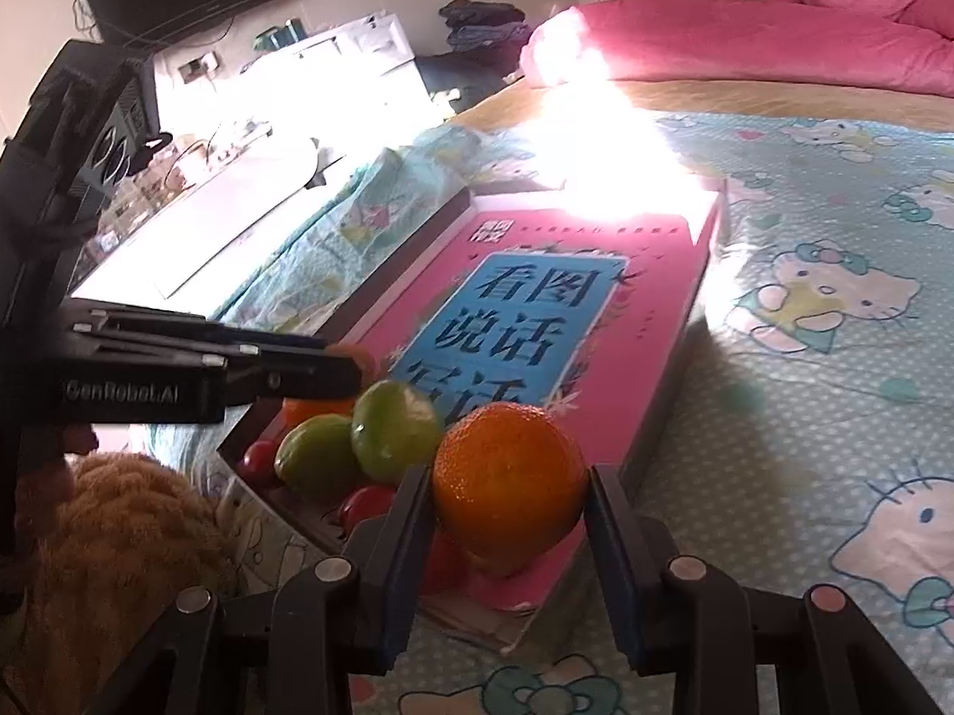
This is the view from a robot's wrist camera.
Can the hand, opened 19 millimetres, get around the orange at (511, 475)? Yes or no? no
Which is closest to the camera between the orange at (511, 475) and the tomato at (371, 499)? the orange
